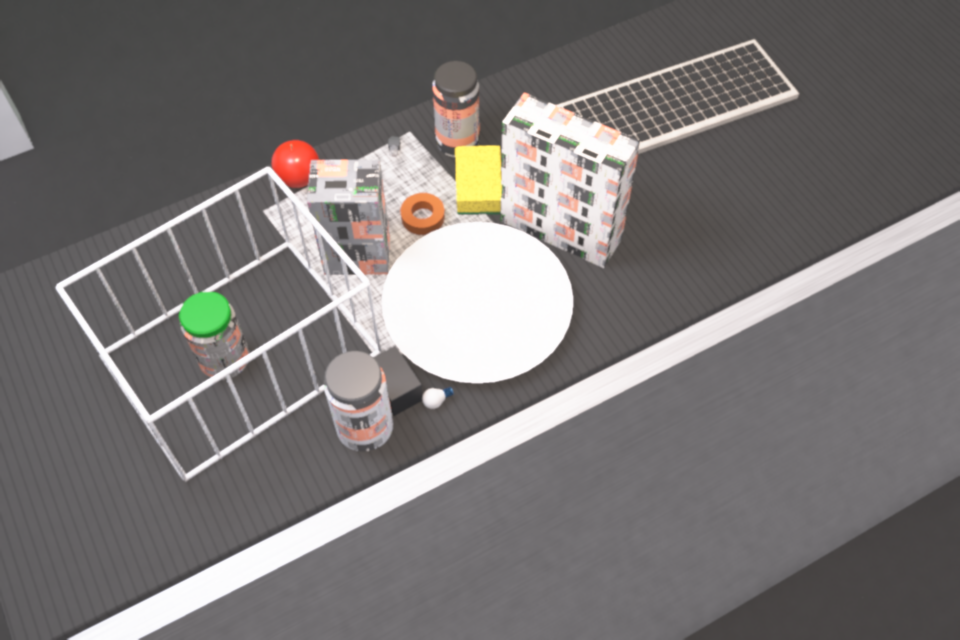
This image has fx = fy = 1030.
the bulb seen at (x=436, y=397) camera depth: 131cm
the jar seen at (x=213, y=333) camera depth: 126cm
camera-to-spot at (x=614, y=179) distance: 128cm
